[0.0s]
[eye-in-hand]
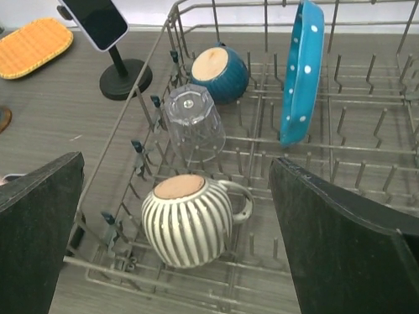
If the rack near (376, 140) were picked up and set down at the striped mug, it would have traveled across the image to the left.
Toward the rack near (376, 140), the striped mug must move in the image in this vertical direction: up.
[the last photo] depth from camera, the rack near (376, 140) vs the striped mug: farther
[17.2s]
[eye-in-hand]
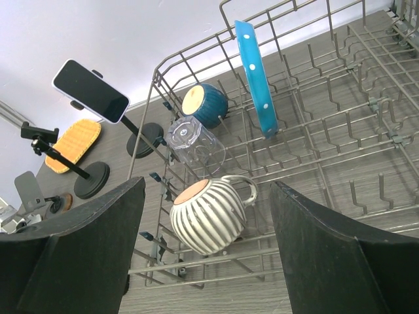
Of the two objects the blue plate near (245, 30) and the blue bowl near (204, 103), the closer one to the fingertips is the blue plate.
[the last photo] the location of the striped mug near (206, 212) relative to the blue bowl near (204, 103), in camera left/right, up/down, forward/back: 0.01 meters right, 0.17 meters down and 0.16 meters back
